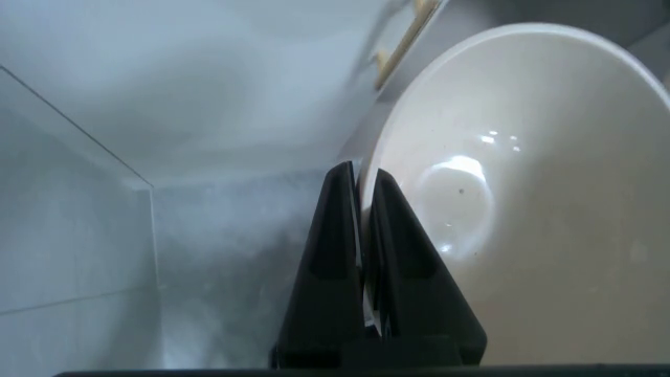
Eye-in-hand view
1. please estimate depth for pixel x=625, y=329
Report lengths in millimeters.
136 mm
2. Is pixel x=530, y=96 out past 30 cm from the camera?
nope
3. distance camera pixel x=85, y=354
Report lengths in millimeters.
462 mm
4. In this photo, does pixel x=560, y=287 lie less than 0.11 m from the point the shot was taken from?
nope
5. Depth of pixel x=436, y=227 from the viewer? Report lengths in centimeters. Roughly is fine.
18 cm
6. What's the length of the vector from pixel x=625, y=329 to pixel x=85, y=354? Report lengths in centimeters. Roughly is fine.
59 cm
